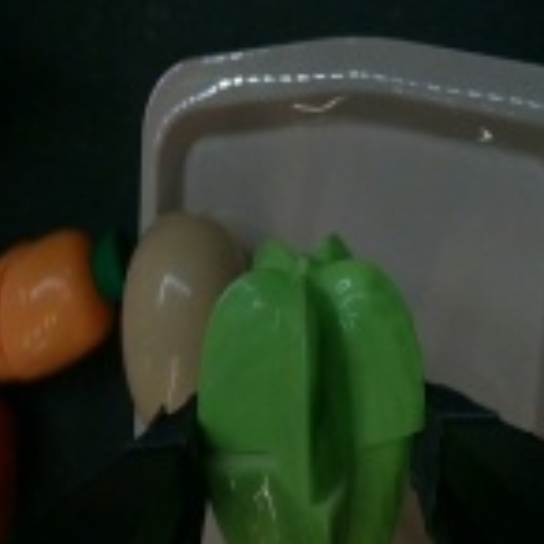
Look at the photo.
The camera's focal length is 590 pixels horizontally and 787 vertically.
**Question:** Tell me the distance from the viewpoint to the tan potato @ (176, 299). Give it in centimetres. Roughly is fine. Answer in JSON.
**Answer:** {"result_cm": 17}

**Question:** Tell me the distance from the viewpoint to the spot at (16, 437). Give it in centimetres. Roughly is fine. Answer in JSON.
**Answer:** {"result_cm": 22}

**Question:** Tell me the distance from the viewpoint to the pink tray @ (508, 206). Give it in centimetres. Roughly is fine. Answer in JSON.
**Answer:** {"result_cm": 18}

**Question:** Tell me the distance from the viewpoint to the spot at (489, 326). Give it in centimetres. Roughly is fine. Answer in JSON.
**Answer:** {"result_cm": 18}

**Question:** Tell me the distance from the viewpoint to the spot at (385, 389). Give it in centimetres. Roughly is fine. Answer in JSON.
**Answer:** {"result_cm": 11}

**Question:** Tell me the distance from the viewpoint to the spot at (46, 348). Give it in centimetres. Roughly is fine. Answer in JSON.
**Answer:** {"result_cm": 19}

